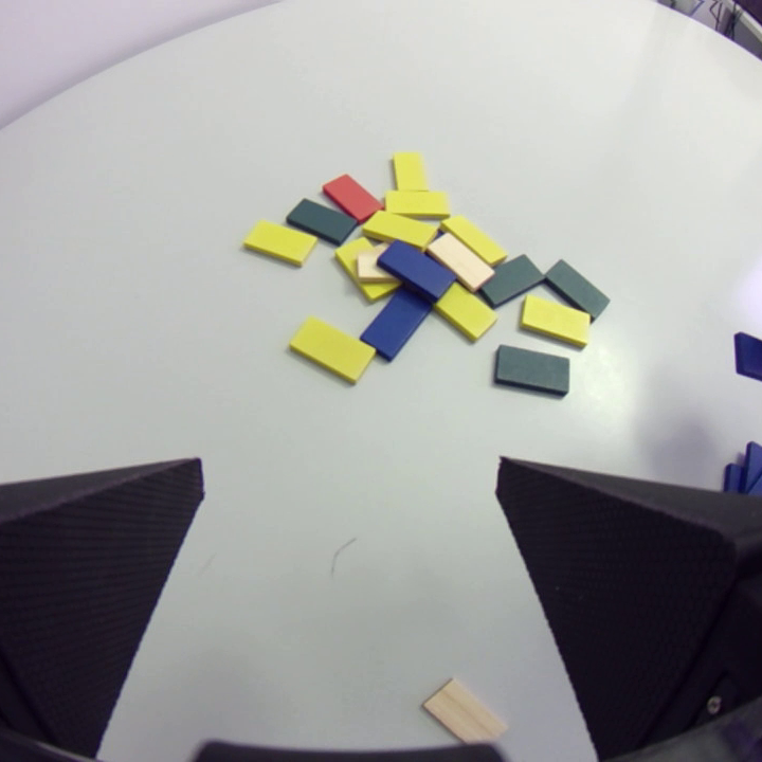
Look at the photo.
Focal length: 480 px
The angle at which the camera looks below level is 66°.
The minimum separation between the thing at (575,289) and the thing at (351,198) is 11.3 centimetres.
